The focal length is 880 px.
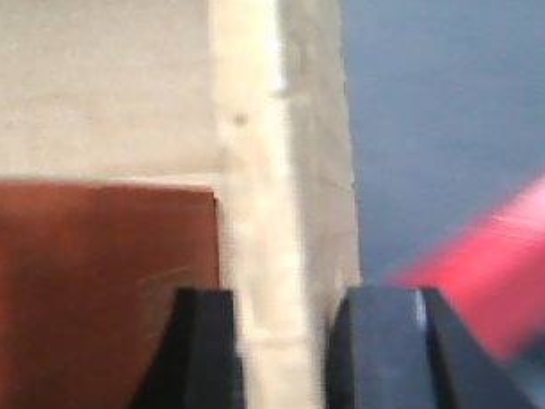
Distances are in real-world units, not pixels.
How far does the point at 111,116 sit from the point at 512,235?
34.7cm

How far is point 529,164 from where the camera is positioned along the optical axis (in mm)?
625

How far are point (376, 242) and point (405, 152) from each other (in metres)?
0.092

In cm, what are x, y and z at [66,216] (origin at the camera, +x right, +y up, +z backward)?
(-3.4, -0.2, -14.9)

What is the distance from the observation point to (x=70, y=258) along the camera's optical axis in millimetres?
150

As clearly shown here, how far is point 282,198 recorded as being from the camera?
0.082m

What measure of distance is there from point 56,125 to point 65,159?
1.2cm

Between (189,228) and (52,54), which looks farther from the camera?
(52,54)

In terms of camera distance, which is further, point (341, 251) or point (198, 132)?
point (198, 132)

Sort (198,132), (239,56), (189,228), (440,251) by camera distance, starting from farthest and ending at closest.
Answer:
1. (440,251)
2. (198,132)
3. (189,228)
4. (239,56)

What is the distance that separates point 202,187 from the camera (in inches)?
9.97

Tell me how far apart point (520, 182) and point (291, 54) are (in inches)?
21.75

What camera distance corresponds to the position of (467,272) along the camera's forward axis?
54.4 cm

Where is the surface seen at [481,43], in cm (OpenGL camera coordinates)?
(17.6, 13.5, -73.6)

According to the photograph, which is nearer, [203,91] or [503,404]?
[503,404]

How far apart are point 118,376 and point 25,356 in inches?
1.27

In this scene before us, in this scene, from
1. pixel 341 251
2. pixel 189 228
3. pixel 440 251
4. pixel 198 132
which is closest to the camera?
pixel 341 251

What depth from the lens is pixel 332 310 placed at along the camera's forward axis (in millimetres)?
102

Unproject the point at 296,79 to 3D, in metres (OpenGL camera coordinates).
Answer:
(0.002, 0.012, -0.088)

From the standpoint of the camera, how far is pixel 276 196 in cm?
8.2

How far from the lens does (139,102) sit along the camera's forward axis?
28.6 cm

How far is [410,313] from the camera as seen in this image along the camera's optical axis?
0.101m
